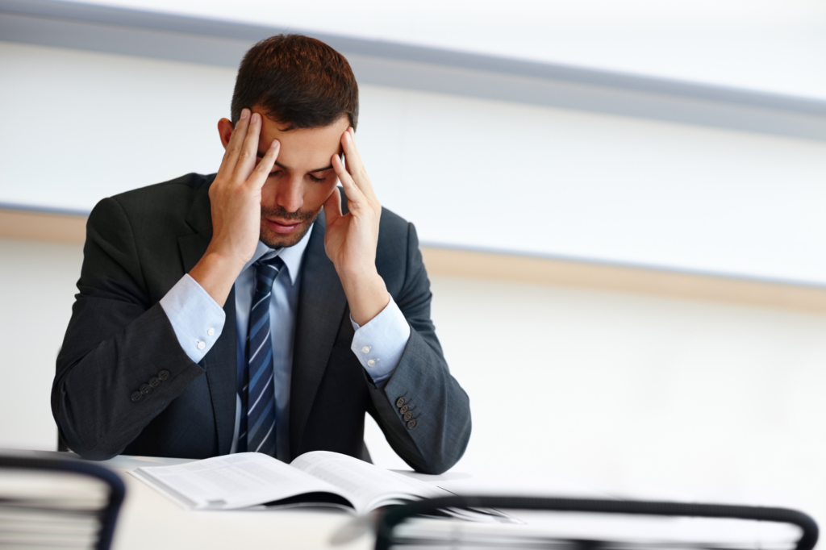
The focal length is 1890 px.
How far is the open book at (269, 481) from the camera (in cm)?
201.1
